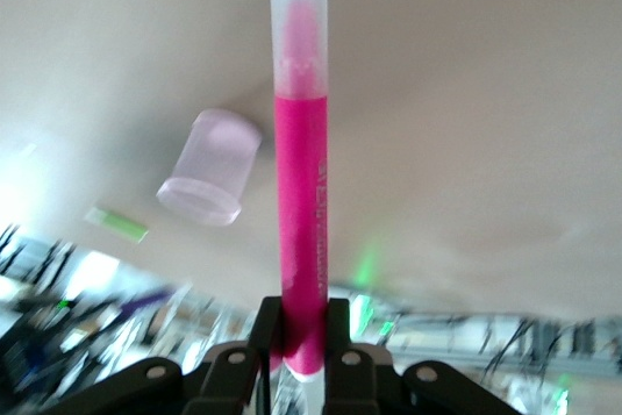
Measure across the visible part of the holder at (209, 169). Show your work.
Actual size ≈ 8.0 cm
Edge pixels: (182, 151), (246, 185)
Apparent size = √((246 - 182)² + (185 - 151)²) = 72 px
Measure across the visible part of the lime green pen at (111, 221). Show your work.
Actual size ≈ 12.9 cm
Edge pixels: (88, 211), (145, 236)
Apparent size = √((145 - 88)² + (236 - 211)²) = 62 px
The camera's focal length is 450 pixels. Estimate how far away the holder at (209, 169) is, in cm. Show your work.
Distance from the camera = focal length × actual size / apparent size = 450 × 8.0 / 72 = 50.0 cm
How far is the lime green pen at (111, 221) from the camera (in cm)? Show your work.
Distance from the camera = focal length × actual size / apparent size = 450 × 12.9 / 62 = 93.6 cm
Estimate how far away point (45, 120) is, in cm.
63.1
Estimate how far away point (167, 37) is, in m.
0.418
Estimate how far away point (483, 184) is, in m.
0.510
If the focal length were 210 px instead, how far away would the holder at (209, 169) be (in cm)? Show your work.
Distance from the camera = focal length × actual size / apparent size = 210 × 8.0 / 72 = 23.3 cm
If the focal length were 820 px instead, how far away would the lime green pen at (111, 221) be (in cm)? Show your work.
Distance from the camera = focal length × actual size / apparent size = 820 × 12.9 / 62 = 170.6 cm
